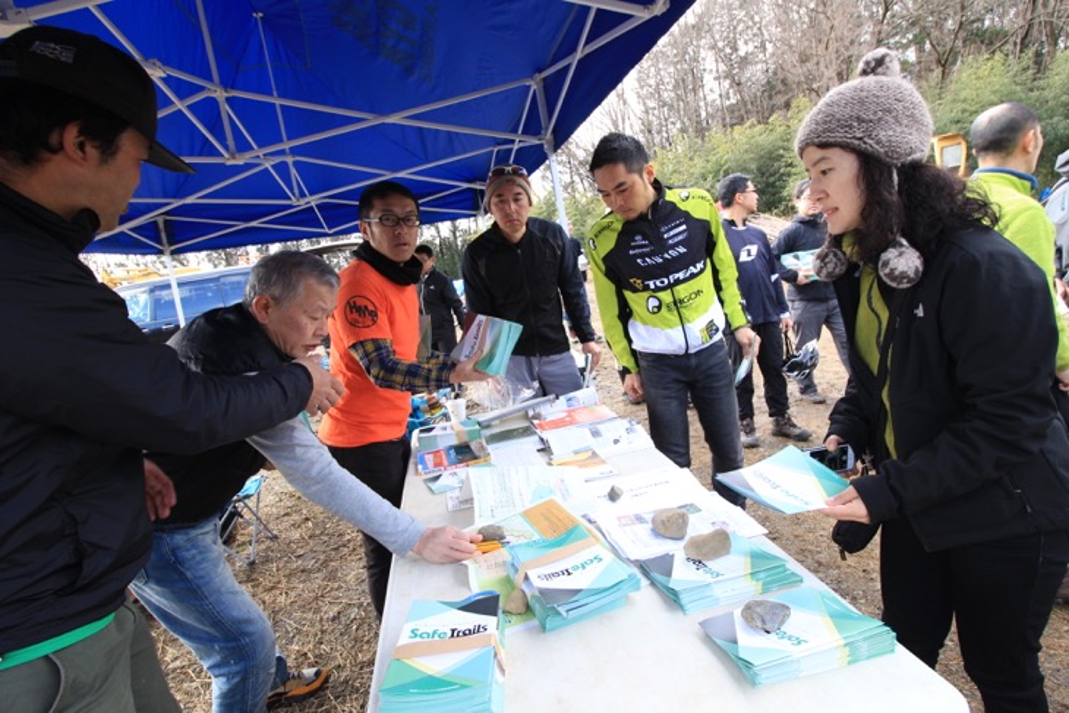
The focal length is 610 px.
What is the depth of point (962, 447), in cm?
92.3
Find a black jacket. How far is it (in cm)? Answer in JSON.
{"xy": [236, 457], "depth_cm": 123.1}
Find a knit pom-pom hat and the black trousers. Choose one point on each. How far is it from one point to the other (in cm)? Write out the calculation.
Knit pom-pom hat: at (880, 136), depth ≈ 93.0 cm
Black trousers: at (391, 488), depth ≈ 164.4 cm
Offset in the image plane ≈ 114.8 cm
Depth offset = 164.4 - 93.0 = 71.4 cm
Distance = √(offset in the image plane² + depth offset²) = √(114.8² + 71.4²) = 135.2 cm
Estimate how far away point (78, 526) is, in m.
0.775
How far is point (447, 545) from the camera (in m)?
1.090
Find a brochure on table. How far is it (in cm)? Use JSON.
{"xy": [801, 637], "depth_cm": 82.0}
